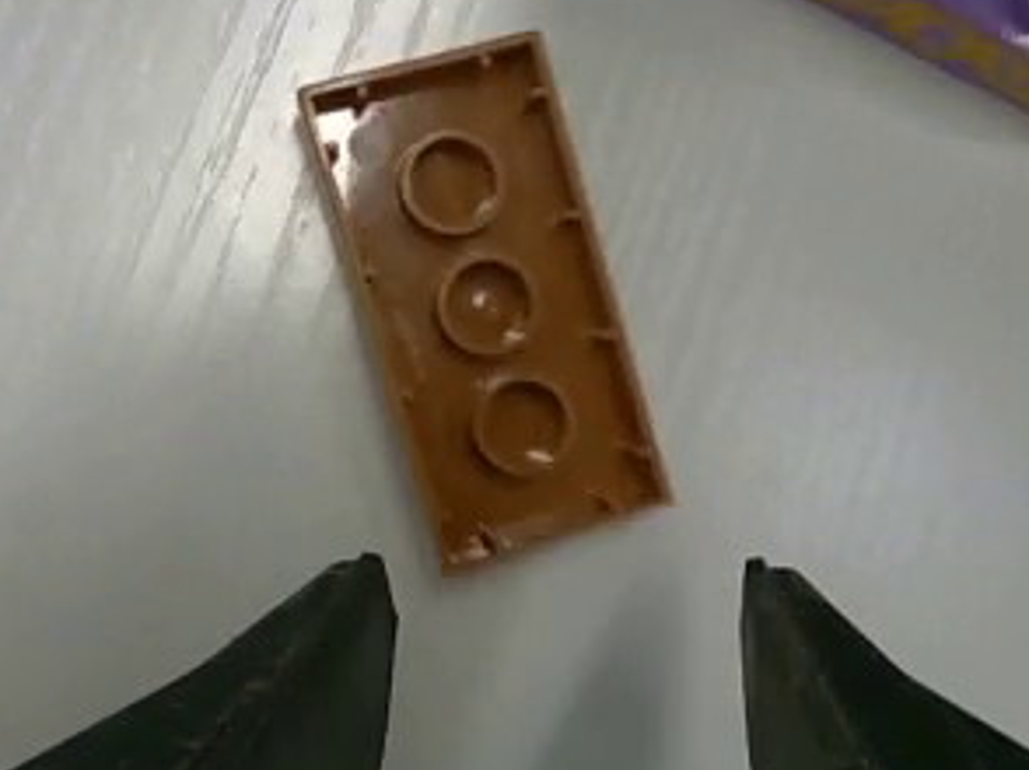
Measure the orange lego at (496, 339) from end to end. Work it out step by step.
Physical size ~ 6.3 cm
Opposite edges: (416, 59), (553, 537)
Apparent size = sqrt((553 - 416)**2 + (537 - 59)**2) = 497 px
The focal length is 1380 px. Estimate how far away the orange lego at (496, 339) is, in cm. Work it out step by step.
Distance from the camera = focal length * physical size / apparent size = 1380 * 6.3 / 497 = 17.5 cm
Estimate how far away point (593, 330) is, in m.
0.180
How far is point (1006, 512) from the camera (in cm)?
20.5
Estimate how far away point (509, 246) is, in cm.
17.8
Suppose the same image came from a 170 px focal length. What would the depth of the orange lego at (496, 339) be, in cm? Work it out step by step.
Distance from the camera = focal length * physical size / apparent size = 170 * 6.3 / 497 = 2.2 cm
